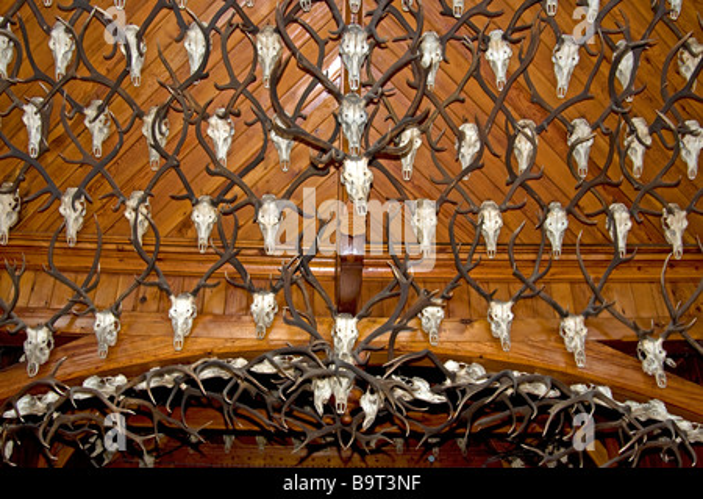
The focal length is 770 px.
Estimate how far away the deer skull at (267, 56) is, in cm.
335.7
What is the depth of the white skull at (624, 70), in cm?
363.9
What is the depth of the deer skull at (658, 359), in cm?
398.4
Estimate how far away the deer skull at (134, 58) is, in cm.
348.2
